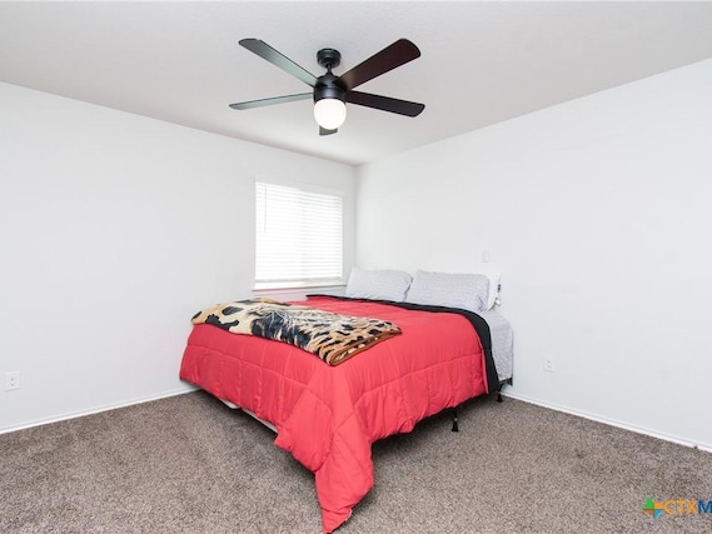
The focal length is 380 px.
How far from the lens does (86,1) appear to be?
169cm

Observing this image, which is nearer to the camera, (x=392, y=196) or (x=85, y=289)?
(x=85, y=289)

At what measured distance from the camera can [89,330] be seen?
2.74 meters

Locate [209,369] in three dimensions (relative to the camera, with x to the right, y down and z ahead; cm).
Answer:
(-107, 75, 276)

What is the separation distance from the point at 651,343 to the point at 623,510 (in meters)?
1.18

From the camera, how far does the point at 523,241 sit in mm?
3077

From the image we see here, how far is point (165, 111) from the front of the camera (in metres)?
2.90

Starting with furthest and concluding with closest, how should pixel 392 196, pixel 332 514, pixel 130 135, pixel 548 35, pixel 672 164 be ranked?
pixel 392 196 → pixel 130 135 → pixel 672 164 → pixel 548 35 → pixel 332 514

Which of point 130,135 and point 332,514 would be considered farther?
point 130,135

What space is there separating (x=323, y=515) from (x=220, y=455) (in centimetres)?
85

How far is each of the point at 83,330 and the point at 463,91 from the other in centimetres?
317

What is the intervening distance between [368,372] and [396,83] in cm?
180

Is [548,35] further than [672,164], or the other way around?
[672,164]

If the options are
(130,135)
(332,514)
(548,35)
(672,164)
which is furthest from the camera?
(130,135)

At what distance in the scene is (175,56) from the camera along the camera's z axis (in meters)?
2.13

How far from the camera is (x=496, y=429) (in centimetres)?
252

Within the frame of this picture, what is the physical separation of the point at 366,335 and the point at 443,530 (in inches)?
35.6

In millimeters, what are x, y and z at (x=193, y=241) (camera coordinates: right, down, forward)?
(-1404, -216, 3261)

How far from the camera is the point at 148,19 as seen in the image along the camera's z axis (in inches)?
71.2

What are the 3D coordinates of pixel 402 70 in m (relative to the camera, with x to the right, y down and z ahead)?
(0.28, -1.18, 2.31)

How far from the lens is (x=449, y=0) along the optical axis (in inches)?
67.7

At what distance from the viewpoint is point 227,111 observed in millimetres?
2903

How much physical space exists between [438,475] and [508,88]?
243cm
